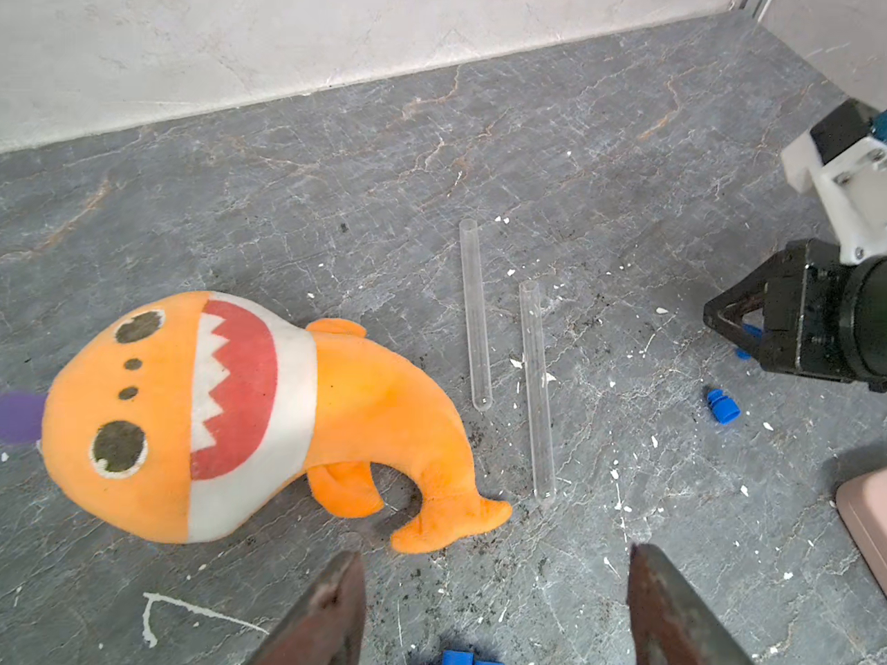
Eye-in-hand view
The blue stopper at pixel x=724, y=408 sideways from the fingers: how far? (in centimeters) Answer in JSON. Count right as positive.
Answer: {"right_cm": 15.7}
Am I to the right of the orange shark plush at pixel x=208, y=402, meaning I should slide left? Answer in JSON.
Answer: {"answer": true}
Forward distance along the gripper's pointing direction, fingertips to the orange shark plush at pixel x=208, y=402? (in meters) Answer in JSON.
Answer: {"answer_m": 0.112}
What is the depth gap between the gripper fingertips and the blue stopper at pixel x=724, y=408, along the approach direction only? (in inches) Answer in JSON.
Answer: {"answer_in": 7.6}
